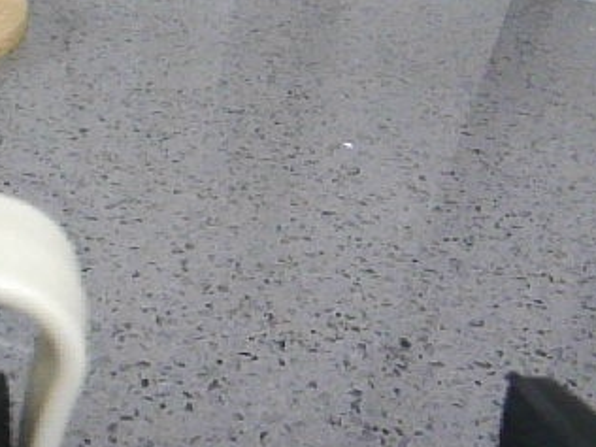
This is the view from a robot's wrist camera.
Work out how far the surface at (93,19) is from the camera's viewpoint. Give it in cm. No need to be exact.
That's 38 centimeters.
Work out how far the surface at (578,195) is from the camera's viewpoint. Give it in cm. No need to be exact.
That's 33 centimeters.
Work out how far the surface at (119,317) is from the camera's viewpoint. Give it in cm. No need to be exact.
That's 22 centimeters.
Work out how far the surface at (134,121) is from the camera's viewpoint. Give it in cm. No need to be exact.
That's 31 centimeters.
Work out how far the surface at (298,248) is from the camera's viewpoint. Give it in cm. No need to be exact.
That's 26 centimeters.
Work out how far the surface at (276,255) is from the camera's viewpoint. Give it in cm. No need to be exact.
That's 26 centimeters.
